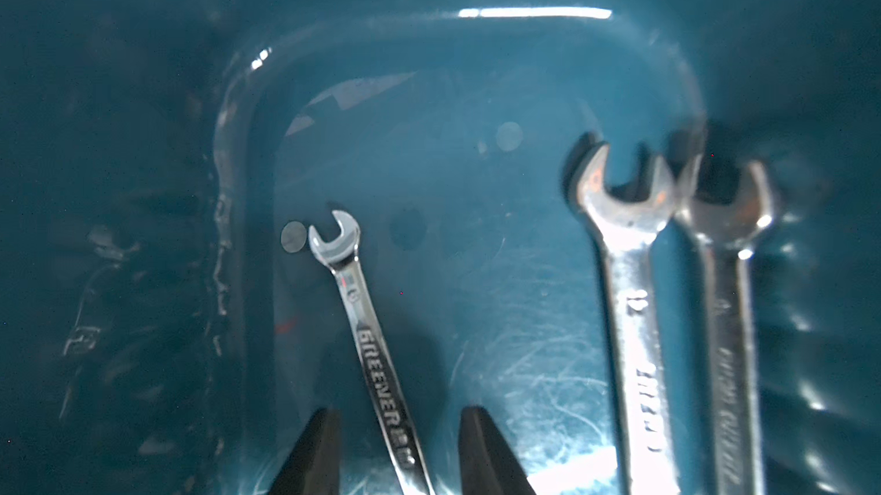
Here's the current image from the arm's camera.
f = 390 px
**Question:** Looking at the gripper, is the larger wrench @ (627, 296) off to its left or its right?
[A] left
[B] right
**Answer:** B

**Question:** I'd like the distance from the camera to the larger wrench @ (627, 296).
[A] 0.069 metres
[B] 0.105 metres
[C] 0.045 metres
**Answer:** B

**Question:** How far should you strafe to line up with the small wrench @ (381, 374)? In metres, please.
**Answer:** 0.006 metres left

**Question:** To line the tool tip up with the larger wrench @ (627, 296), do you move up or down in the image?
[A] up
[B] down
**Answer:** A

